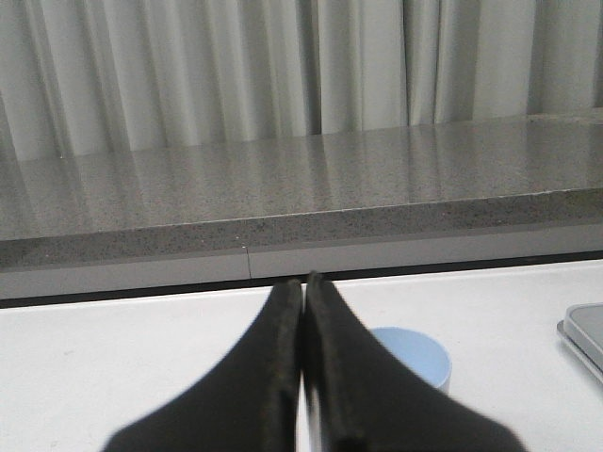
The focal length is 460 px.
which of the cup at pixel (419, 354) and the scale at pixel (586, 331) does the camera see from farther away
The scale
quick q: the surface at (453, 258) farther from cam than the surface at (218, 340)? True or false?
True
Depth reading at the surface at (53, 255)? No need to be exact.
58 centimetres
For my depth test, please say which of the surface at (146, 352) and the surface at (321, 21) is the farther object.
The surface at (321, 21)
Is it the surface at (476, 296) or the surface at (317, 365) that's farther from the camera?
The surface at (476, 296)
Give the 3D distance separating the cup at pixel (419, 354) and the surface at (476, 296). No need to be exact.
22 centimetres
